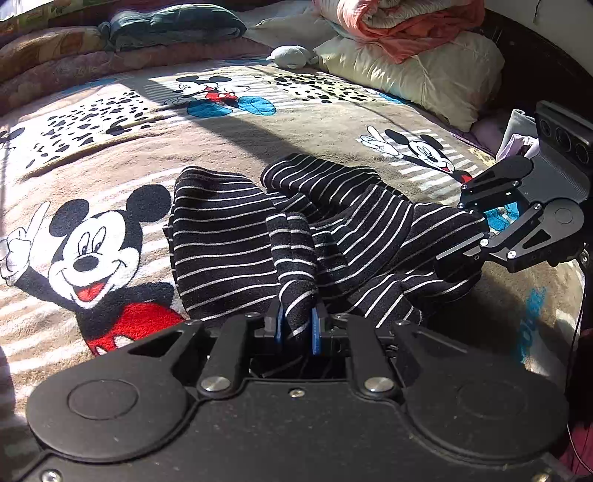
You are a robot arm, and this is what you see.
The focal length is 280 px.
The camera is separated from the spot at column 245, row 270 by 19.1 centimeters.
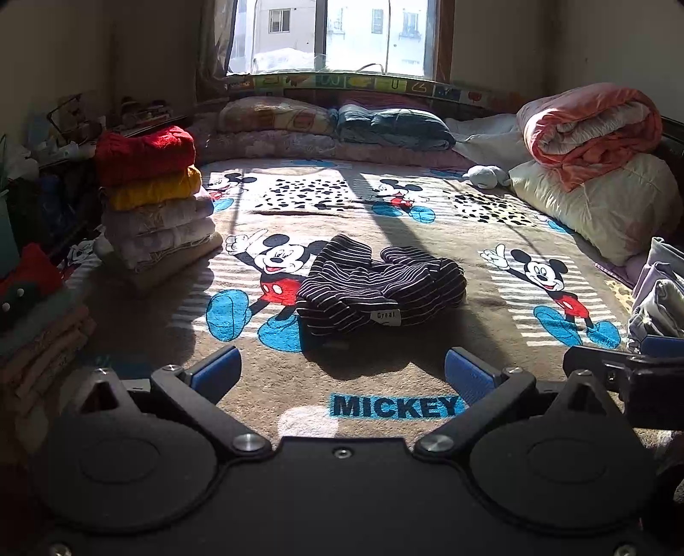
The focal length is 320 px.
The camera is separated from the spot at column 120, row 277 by 53.7 centimeters.
